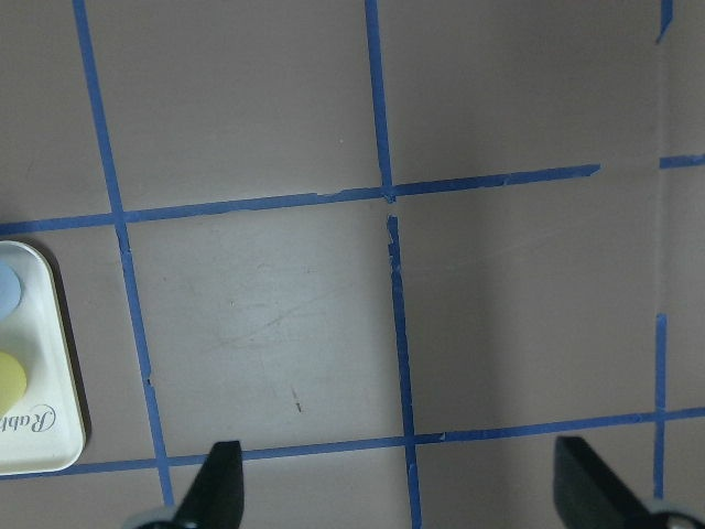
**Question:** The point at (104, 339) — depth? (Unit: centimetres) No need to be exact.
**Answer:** 47 cm

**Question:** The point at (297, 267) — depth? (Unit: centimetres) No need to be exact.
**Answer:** 46 cm

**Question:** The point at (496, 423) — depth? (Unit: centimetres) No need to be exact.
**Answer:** 49 cm

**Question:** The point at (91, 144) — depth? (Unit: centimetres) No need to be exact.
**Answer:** 44 cm

